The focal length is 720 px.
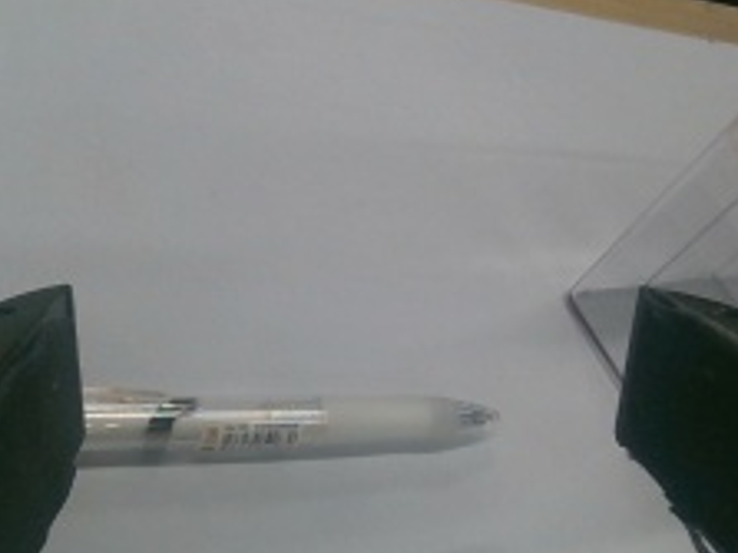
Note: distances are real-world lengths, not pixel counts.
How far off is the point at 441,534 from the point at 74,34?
0.200m

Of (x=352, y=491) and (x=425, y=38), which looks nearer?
(x=352, y=491)

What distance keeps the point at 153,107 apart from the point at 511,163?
0.474 ft

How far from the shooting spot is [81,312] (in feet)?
0.559

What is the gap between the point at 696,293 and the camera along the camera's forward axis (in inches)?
8.58

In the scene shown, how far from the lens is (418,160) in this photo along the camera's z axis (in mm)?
275

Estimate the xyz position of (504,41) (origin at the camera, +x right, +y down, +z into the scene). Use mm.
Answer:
(66, -117, 376)

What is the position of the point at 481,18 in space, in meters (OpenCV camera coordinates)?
(0.055, -0.131, 0.383)

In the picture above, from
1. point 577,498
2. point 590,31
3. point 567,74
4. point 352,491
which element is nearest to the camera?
point 352,491

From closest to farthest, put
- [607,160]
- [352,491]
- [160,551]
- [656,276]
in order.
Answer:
[160,551] → [352,491] → [656,276] → [607,160]

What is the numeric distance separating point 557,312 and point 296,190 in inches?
3.80

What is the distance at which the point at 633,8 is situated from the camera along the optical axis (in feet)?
1.798

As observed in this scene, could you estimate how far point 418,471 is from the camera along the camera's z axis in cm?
18.3

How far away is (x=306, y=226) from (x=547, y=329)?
0.086m

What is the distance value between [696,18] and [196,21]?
1.471ft

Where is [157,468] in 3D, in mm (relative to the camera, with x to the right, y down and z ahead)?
(-47, 42, 153)

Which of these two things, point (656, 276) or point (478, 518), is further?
point (656, 276)

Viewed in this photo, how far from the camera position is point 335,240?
22.8cm

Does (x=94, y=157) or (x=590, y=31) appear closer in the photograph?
(x=94, y=157)

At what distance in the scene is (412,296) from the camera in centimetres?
22.5

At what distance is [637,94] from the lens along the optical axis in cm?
39.9

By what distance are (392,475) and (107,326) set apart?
80 millimetres

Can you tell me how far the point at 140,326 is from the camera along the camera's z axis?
0.175 meters
